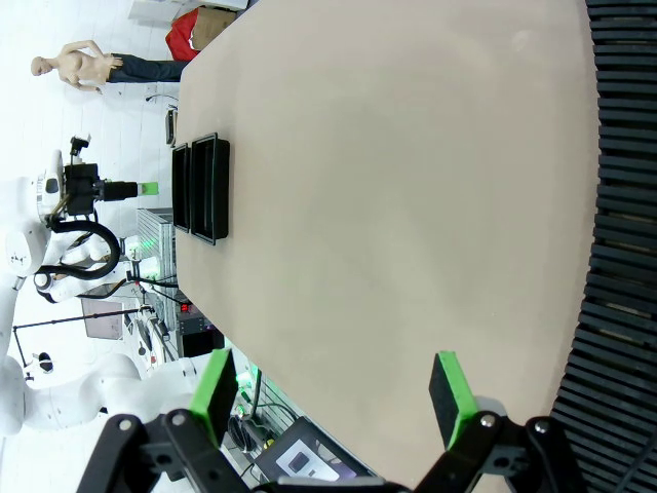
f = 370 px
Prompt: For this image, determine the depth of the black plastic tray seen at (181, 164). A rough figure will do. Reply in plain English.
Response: It's about 79 centimetres away.

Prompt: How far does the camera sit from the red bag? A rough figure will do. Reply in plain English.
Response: The camera is 253 centimetres from the red bag.

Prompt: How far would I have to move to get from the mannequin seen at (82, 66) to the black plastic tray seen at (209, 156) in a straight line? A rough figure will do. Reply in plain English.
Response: Roughly 269 centimetres in a straight line.

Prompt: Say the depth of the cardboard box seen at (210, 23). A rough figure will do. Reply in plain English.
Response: About 253 centimetres.

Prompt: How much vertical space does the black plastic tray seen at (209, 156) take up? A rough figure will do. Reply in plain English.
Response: I'd say 3 centimetres.

